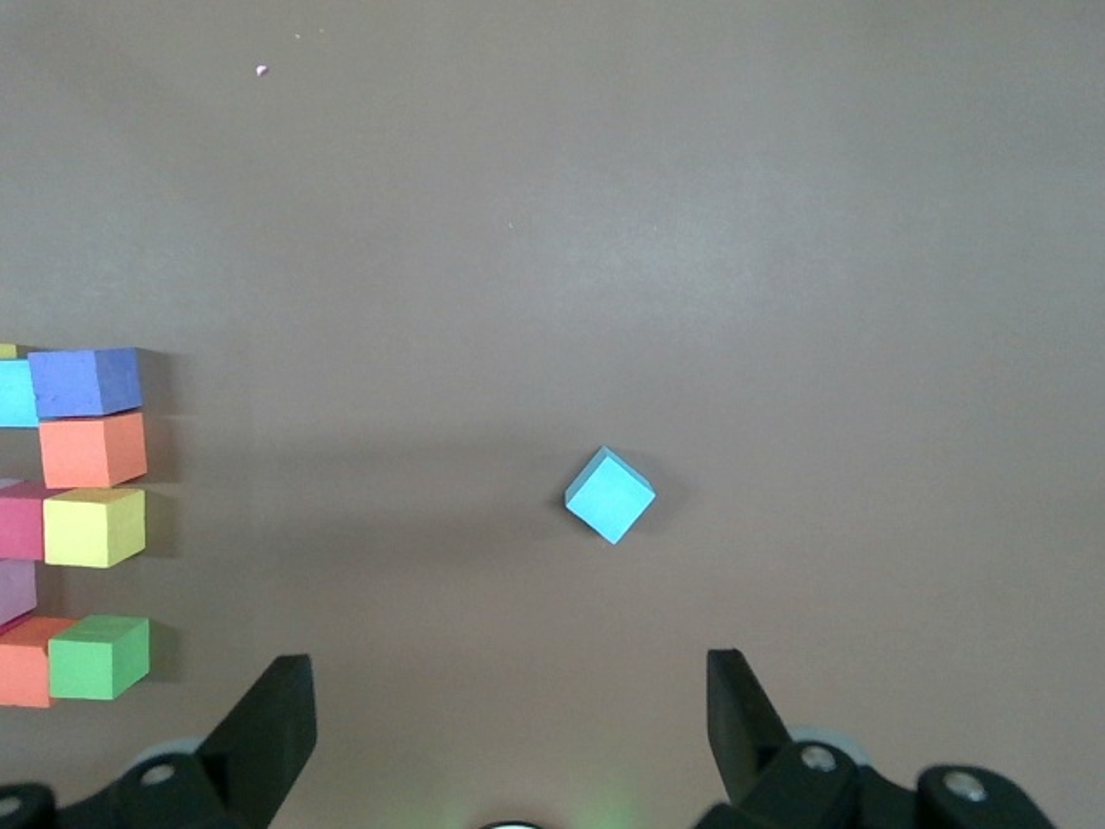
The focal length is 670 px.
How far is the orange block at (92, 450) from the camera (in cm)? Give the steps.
True span ~ 6.4 cm
Edges: (89, 418), (97, 486)
Span in pixels = sqrt((97 - 89)**2 + (486 - 418)**2) = 68 px
Distance = focal length * true span / span in pixels = 670 * 6.4 / 68 = 63.1 cm
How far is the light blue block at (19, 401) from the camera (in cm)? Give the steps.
True span ~ 6.2 cm
Edges: (19, 360), (19, 427)
Span in pixels = 427 - 360 = 67 px
Distance = focal length * true span / span in pixels = 670 * 6.2 / 67 = 62.0 cm
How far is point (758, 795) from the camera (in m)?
0.10
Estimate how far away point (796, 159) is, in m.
0.63
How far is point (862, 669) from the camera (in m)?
0.69
